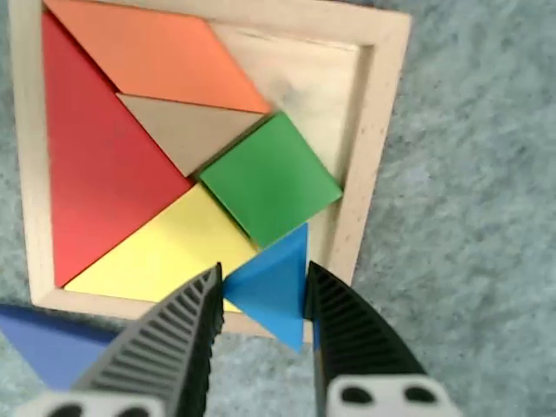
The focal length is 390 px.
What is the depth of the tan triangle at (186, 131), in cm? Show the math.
Real size ≈ 2.2 cm
Edges: (181, 172), (190, 104)
Size in pixels = √((190 - 181)² + (172 - 104)²) = 69 px
Distance = focal length · real size / size in pixels = 390 · 2.2 / 69 = 12.4 cm
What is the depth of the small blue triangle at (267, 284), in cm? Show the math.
Real size ≈ 2.3 cm
Edges: (224, 282), (306, 287)
Size in pixels = √((306 - 224)² + (287 - 282)²) = 82 px
Distance = focal length · real size / size in pixels = 390 · 2.3 / 82 = 10.9 cm
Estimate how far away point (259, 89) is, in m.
0.116
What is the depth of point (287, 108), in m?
0.119
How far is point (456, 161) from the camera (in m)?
0.131
